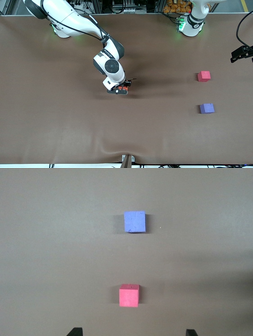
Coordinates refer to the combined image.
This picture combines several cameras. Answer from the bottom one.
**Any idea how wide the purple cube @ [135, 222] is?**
~6.5 centimeters

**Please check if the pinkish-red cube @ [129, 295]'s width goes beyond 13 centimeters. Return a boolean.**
false

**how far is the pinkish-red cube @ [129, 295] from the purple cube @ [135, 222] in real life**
~22.8 centimeters

